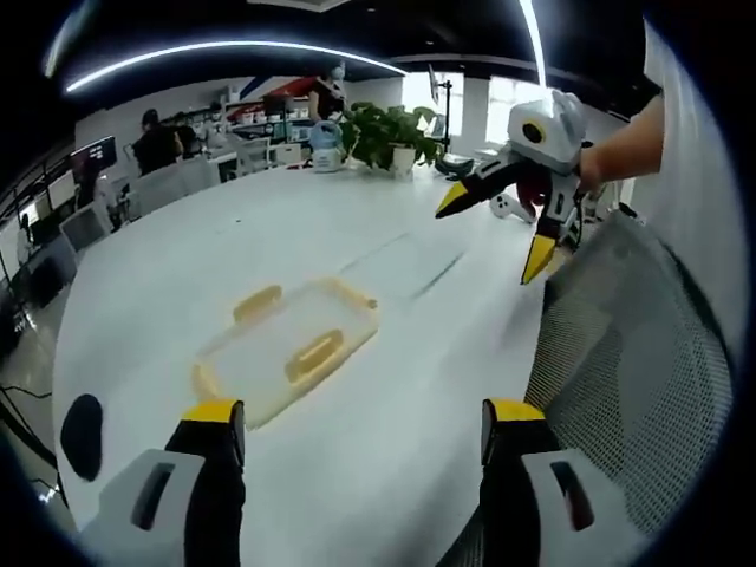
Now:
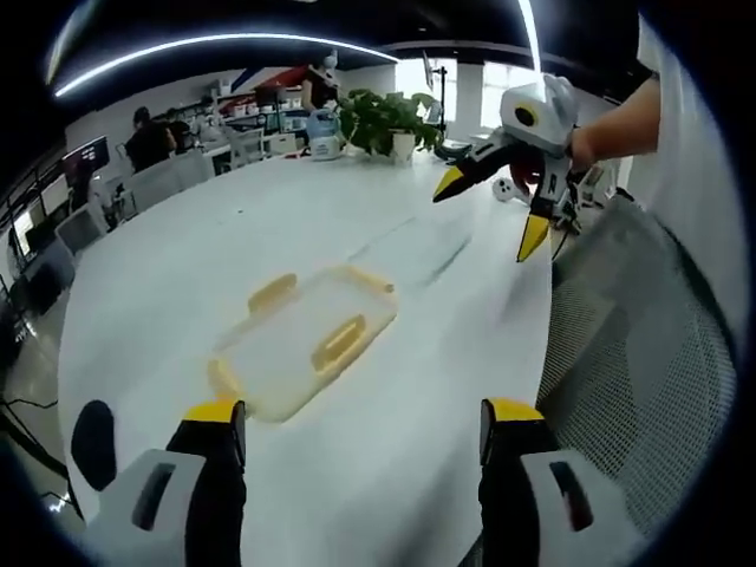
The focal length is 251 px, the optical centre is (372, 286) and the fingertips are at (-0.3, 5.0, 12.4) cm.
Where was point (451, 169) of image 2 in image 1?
[455, 185]
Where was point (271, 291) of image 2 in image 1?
[255, 301]
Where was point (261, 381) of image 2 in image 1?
[241, 387]
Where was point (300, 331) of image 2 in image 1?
[281, 342]
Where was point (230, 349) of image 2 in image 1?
[215, 354]
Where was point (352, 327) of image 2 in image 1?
[327, 342]
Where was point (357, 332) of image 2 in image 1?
[333, 346]
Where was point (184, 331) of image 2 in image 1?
[174, 335]
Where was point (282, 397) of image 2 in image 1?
[259, 404]
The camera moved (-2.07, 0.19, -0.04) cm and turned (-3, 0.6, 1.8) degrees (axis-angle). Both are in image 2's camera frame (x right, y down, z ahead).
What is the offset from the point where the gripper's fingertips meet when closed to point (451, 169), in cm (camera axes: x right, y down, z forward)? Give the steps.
In image 1: (455, 185)
Lens distortion: too large to triangulate
Estimated depth: about 25.3 cm
Right of the camera: about 9.0 cm
Down from the camera: about -13.3 cm
From the fingertips = (right, down, depth) - fingertips = (9.0, -13.3, 25.3) - (-0.3, 5.0, 12.4) = (9.3, -18.3, 12.9) cm
If I closed now, would that point be between the fingertips? no
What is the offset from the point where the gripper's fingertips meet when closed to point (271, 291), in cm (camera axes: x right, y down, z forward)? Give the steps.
In image 1: (255, 301)
Lens distortion: too large to triangulate
Estimated depth: about 23.8 cm
Right of the camera: about -10.2 cm
Down from the camera: about 0.5 cm
From the fingertips = (right, down, depth) - fingertips = (-10.2, 0.5, 23.8) - (-0.3, 5.0, 12.4) = (-9.9, -4.5, 11.4) cm
If I closed now, would that point be between the fingertips? no
